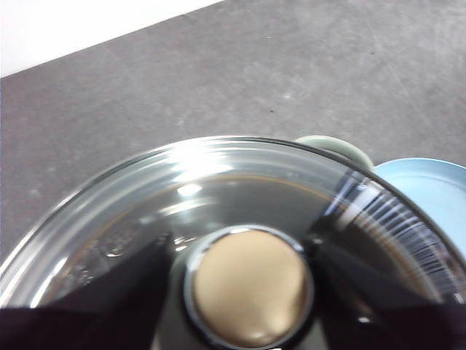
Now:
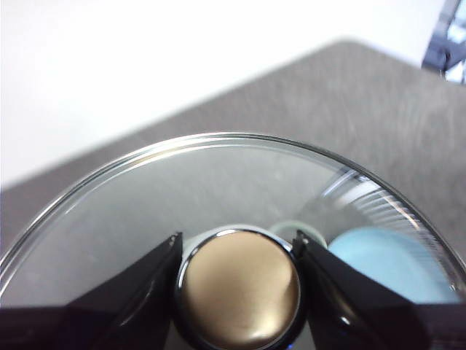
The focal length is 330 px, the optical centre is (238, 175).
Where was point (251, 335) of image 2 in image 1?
moved
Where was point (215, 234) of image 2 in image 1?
moved
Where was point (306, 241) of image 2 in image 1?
on the gripper
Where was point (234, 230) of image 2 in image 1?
moved
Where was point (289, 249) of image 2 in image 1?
on the gripper
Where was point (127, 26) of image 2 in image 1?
out of view
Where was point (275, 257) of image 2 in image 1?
moved
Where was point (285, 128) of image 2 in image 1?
[295, 45]
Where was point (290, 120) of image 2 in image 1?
[301, 36]
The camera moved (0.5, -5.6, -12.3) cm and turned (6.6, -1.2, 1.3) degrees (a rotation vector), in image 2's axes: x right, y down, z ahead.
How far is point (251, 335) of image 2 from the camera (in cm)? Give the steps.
In image 1: it moved, so can't triangulate
Depth ≈ 9.0 cm
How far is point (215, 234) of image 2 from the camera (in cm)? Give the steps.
In image 1: it moved, so can't triangulate
Depth ≈ 10.8 cm
